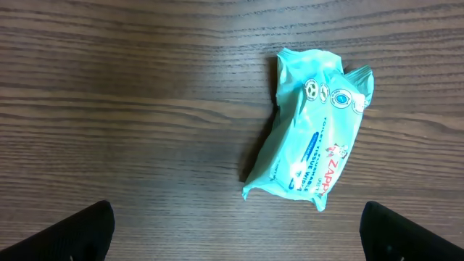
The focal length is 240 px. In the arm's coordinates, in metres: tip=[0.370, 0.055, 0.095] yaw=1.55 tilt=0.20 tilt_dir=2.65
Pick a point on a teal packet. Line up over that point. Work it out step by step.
Teal packet: at (324, 97)
Going straight down, the gripper lands at: (220, 137)
Error right in the picture: about 0.068 m
Error up in the picture: about 0.038 m
Picture right, in the arm's axes = (cos(yaw), sin(yaw)) = (cos(1.55), sin(1.55)) = (0.021, 1.000)
Picture up, in the arm's axes = (-sin(yaw), cos(yaw)) = (-1.000, 0.021)
Move = error right * picture right + error up * picture up = 0.068 * (0.021, 1.000) + 0.038 * (-1.000, 0.021) = (-0.037, 0.069) m
Target = tip + move = (0.370, 0.055) + (-0.037, 0.069) = (0.333, 0.124) m
Distance to move = sqrt((-0.037)^2 + 0.069^2) = 0.078 m
Lined up to begin with (within 0.02 m)? 0.078 >= 0.02, so no
